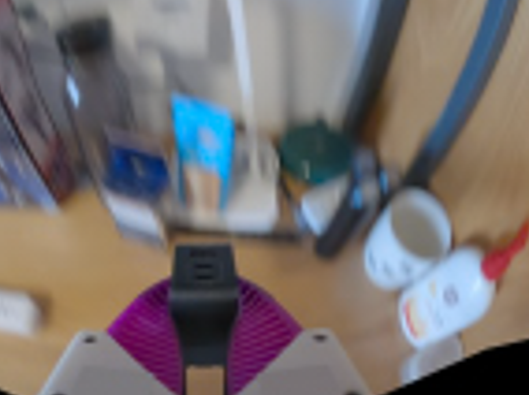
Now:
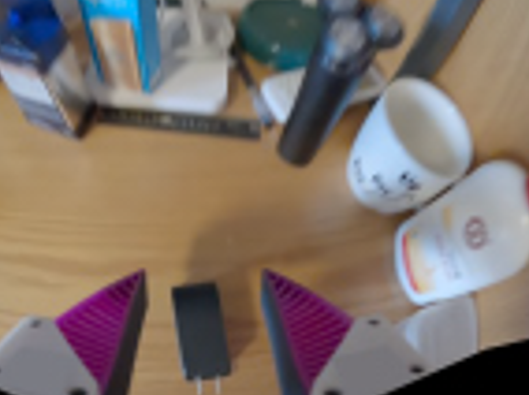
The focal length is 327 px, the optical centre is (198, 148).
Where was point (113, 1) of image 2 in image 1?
[207, 157]
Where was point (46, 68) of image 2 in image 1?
[155, 204]
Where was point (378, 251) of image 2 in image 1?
[387, 315]
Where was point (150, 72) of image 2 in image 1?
[223, 201]
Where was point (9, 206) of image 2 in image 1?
[111, 302]
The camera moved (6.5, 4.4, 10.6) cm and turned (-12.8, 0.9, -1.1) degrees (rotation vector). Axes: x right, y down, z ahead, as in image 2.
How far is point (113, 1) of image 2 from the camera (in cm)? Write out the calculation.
Same point in image 1: (207, 157)
Lens distortion: too large to triangulate
Depth by eye ≈ 21.2 cm
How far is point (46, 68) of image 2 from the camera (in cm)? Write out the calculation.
Same point in image 1: (155, 204)
Lens distortion: too large to triangulate
Depth by eye ≈ 21.7 cm
